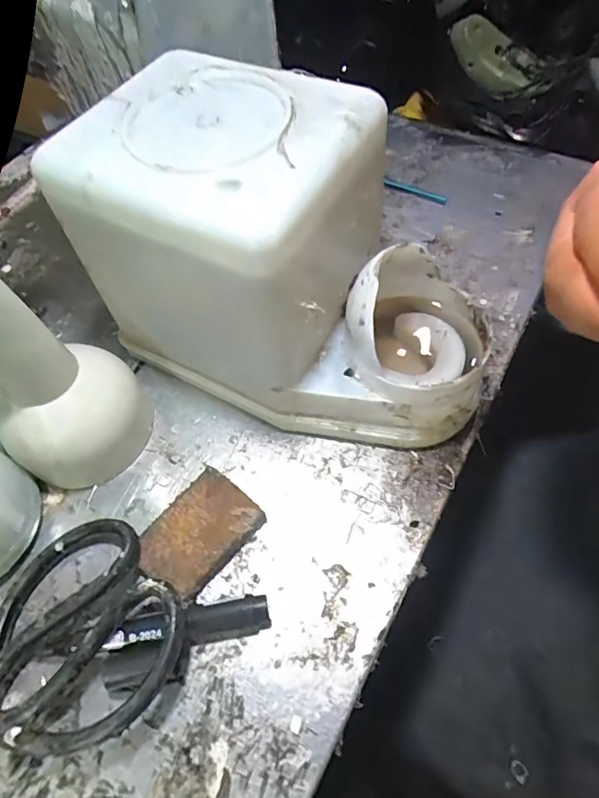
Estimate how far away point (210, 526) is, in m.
0.284
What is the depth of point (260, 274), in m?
0.230
